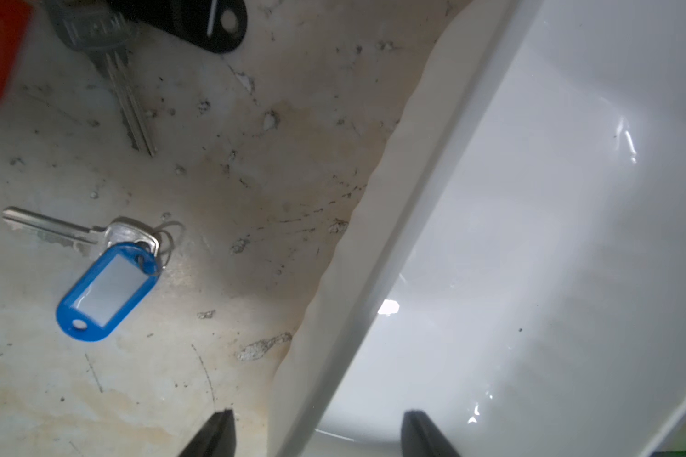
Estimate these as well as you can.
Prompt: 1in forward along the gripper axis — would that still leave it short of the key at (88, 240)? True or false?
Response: True

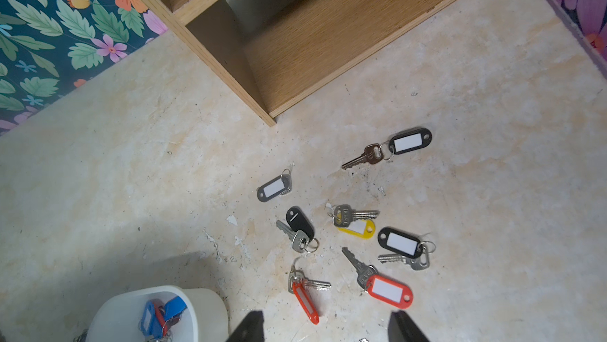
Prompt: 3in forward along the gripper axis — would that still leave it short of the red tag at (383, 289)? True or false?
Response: True

